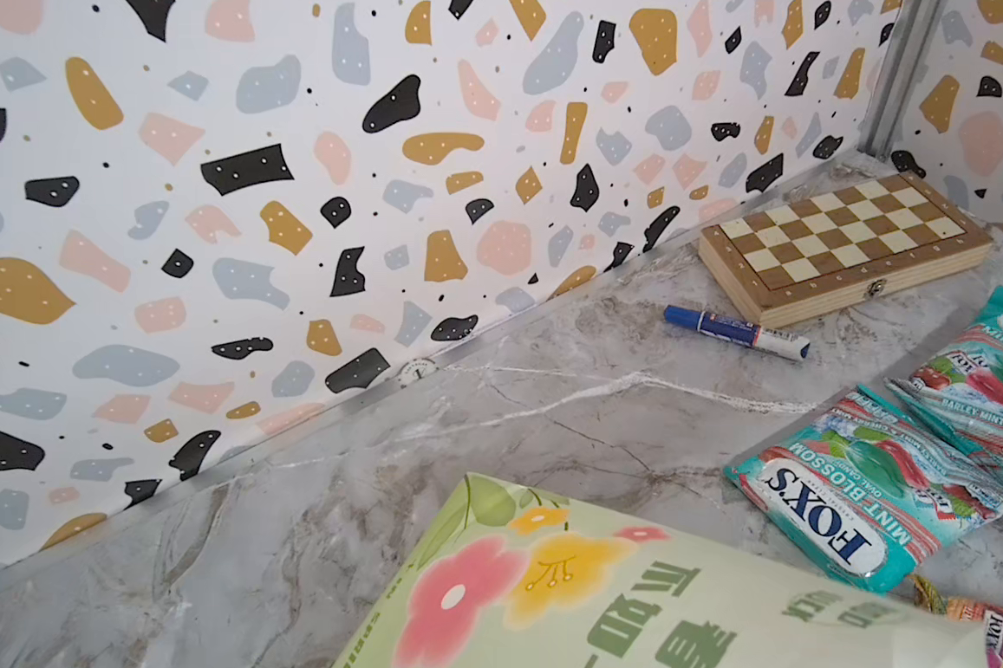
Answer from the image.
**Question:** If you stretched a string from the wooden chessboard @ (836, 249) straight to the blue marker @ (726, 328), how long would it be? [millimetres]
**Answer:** It comes to 138 millimetres.

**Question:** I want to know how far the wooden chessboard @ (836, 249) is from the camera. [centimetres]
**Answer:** That's 55.2 centimetres.

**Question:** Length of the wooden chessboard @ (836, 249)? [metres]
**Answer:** 0.251 metres end to end.

